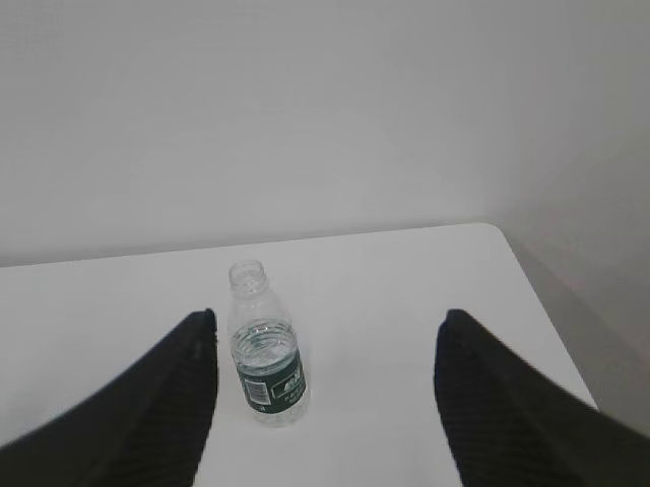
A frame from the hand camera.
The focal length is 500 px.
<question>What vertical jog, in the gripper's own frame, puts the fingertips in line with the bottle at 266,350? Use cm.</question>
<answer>20.3 cm down.</answer>
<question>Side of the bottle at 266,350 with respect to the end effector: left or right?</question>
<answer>Left.</answer>
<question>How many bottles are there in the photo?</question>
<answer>One</answer>
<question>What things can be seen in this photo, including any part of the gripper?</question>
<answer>A bottle, a white table, a plain wall and two dark gripper fingers</answer>
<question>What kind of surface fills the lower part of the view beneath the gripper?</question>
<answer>It is a plain white tabletop with a rounded corner.</answer>
